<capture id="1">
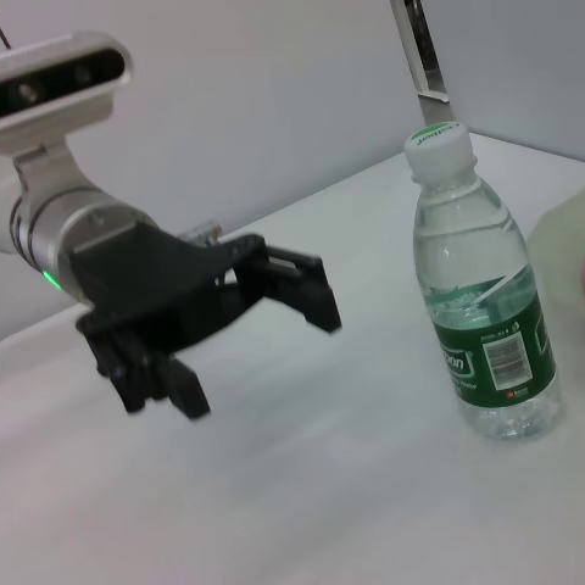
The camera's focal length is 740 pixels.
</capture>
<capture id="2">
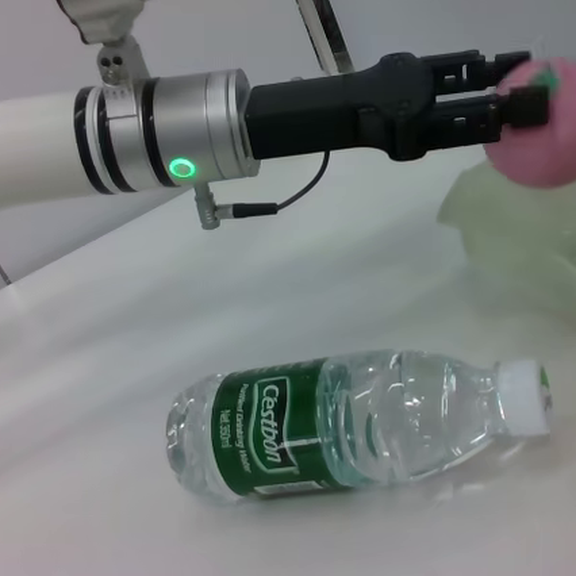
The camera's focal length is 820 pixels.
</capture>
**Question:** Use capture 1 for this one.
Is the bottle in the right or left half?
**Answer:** Right.

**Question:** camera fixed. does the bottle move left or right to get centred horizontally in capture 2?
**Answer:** Left.

